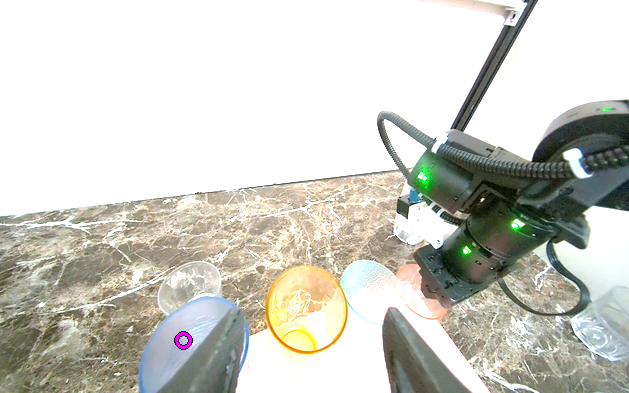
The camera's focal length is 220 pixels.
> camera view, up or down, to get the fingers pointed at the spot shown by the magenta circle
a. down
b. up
a. down
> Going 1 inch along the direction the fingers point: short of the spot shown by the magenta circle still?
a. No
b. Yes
b. Yes
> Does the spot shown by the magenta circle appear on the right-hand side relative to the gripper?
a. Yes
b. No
b. No
